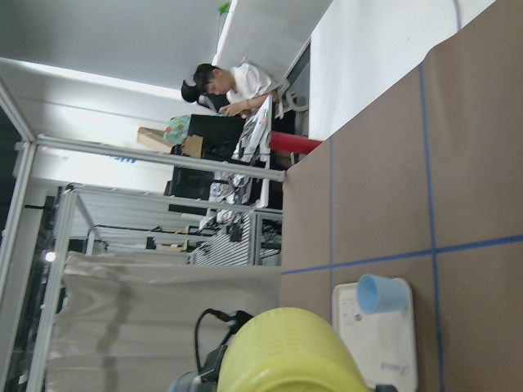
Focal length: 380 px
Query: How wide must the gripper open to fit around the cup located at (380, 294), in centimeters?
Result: roughly 6.6 centimeters
